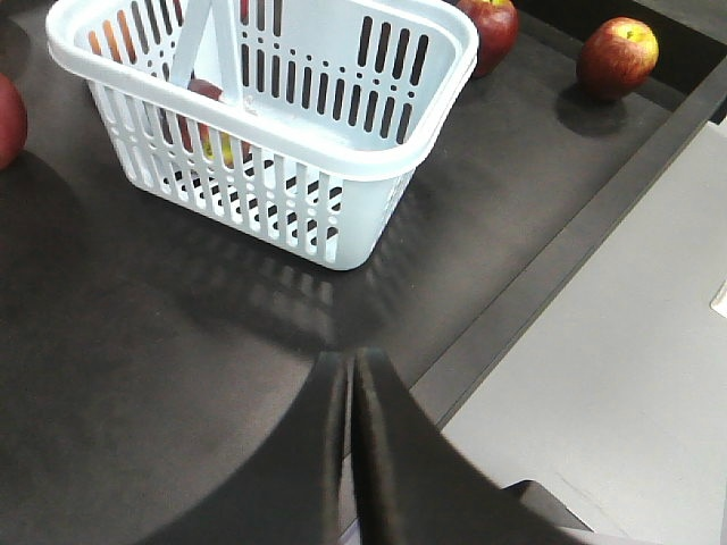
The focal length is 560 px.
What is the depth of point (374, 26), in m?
0.463
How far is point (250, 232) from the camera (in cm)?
45.5
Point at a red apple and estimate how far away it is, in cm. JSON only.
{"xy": [617, 59], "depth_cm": 57.9}
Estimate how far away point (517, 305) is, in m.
0.370
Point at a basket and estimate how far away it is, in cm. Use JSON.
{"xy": [342, 90], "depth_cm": 55.3}
